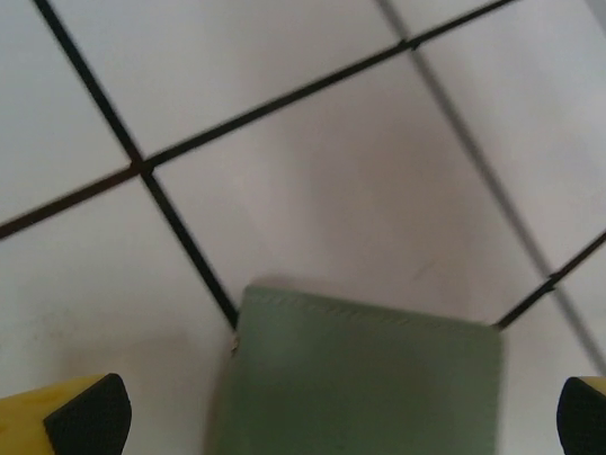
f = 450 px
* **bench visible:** NO.
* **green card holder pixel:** column 362, row 395
